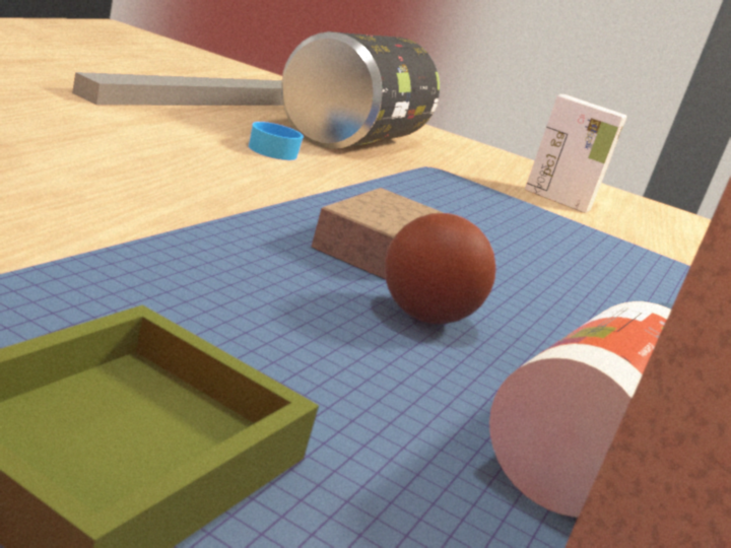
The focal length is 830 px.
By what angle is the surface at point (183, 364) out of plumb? 0°.
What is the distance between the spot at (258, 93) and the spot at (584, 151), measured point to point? 23.9 centimeters.
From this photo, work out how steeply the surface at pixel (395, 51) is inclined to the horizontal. 29°.
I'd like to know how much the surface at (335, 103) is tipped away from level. 90°.
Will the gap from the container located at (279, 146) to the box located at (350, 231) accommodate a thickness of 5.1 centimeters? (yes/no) Yes.
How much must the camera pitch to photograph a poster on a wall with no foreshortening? 21°.
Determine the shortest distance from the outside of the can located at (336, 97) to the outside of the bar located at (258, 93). 3.8 centimeters.
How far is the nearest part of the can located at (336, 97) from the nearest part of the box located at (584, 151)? 8.3 centimeters.
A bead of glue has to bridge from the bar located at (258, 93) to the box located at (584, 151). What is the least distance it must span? 19.1 centimeters.
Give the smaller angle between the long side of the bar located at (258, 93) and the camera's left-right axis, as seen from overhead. 55°.
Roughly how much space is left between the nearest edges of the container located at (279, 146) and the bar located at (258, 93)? 7.4 centimeters.
